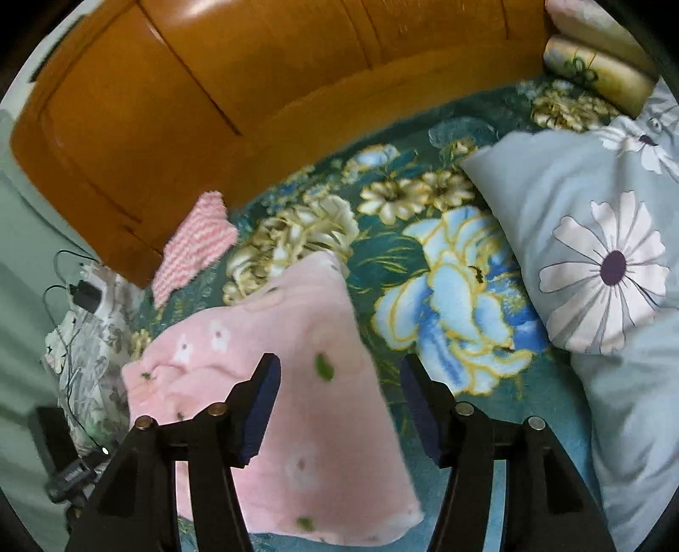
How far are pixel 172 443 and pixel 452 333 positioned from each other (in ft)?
0.668

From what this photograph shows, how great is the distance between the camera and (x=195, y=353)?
21.9cm

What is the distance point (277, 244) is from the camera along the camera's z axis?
0.351m

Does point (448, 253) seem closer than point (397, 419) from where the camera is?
No

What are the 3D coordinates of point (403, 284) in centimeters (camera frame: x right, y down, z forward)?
(6.1, -0.8, 24.4)

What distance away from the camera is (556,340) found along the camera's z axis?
0.153 m

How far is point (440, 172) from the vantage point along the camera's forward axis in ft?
0.973

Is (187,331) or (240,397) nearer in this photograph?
(240,397)

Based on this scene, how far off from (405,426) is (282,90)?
0.502 meters

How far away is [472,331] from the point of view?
7.58 inches

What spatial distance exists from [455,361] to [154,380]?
294 mm

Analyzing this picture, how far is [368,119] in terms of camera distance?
0.410m

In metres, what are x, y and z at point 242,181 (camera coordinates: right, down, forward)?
(-0.181, -0.209, 0.436)

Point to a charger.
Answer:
(85, 297)

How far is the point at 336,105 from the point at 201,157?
10.17 inches

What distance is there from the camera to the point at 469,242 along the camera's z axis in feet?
0.763

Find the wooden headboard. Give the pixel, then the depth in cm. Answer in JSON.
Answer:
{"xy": [212, 106], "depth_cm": 31.4}

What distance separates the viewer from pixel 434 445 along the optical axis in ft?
0.225

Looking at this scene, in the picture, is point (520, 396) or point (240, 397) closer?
point (240, 397)

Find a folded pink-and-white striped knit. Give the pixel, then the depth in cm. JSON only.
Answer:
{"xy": [195, 246], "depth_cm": 39.4}
